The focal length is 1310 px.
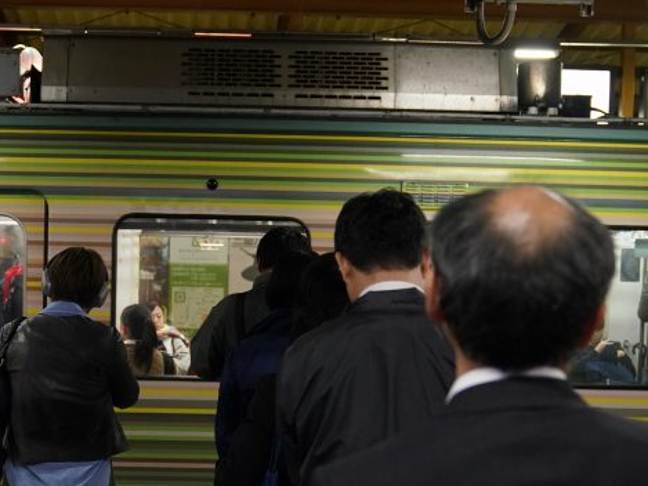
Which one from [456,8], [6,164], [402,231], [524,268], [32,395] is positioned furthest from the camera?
[456,8]

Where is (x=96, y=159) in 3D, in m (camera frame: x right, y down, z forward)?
(-1.33, -0.49, 7.60)

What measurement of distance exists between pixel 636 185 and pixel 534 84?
0.85 meters

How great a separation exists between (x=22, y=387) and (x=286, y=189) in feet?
9.41

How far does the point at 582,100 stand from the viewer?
814 centimetres

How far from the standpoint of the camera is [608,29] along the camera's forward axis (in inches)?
609

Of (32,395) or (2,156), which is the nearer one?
(32,395)

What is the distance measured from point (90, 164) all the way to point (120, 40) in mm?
736

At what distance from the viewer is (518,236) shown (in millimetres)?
2123

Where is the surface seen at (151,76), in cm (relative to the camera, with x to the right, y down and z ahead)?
(-100, -96, 757)

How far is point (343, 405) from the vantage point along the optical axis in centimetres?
347

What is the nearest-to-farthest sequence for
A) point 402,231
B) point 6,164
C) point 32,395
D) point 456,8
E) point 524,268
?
point 524,268 < point 402,231 < point 32,395 < point 6,164 < point 456,8

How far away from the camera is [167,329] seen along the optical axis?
25.2ft

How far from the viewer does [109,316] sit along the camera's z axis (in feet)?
24.9

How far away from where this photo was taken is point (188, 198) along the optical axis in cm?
763

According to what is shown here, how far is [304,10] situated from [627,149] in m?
4.18

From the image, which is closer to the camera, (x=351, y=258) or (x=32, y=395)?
(x=351, y=258)

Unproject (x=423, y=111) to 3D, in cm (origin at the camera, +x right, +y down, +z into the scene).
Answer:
(57, -76, 773)

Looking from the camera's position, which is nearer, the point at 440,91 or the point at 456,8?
the point at 440,91

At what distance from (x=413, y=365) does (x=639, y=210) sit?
4777mm

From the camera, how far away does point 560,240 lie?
6.96ft

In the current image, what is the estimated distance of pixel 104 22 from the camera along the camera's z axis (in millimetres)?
14809

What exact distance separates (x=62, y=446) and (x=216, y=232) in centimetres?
262
